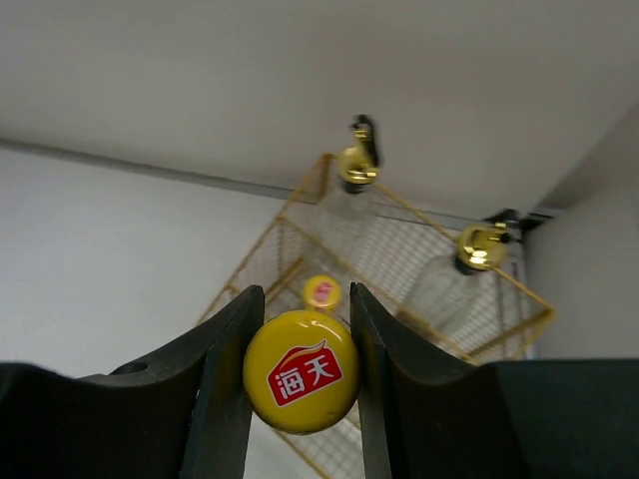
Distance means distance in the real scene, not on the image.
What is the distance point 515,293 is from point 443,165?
22.4 centimetres

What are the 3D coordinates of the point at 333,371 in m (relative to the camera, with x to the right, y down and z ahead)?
(0.003, 0.032, 0.098)

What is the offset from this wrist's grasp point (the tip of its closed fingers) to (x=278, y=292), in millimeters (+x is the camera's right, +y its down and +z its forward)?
(-56, 52, 406)

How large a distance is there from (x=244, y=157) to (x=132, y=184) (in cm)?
19.2

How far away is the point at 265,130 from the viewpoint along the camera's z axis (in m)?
0.566

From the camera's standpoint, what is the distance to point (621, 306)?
48.8 cm

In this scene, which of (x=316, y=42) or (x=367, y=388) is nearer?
(x=367, y=388)

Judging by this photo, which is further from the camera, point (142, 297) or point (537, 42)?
point (142, 297)

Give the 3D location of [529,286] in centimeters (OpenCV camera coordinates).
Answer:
(33.6, 7.2, 63.2)

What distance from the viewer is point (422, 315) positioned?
0.354 m

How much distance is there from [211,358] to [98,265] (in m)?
0.571

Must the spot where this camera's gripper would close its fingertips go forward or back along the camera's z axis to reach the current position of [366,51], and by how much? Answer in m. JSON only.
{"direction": "forward", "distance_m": 0.290}

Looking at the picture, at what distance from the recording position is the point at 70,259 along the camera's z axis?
0.567 meters

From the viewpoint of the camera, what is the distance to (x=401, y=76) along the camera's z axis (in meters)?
0.460

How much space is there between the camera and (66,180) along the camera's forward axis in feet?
2.081

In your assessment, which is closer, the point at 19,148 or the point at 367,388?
the point at 367,388

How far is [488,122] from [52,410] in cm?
54.5

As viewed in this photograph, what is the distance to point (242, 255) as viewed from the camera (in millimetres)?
593

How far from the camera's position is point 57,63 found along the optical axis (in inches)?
20.29

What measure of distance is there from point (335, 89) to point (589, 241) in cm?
42.2

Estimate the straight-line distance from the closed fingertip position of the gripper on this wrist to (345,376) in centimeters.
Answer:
5.3

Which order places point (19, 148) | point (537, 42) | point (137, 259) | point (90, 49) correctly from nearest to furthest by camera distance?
point (537, 42) < point (90, 49) < point (137, 259) < point (19, 148)

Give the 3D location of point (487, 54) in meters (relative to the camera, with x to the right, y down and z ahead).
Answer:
(0.179, -0.203, 0.422)

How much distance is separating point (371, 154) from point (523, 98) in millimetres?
286

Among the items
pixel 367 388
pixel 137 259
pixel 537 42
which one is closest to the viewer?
pixel 367 388

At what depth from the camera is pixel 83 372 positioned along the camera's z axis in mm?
495

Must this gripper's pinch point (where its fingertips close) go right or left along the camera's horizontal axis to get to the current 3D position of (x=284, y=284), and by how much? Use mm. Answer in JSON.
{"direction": "left", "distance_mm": 47}
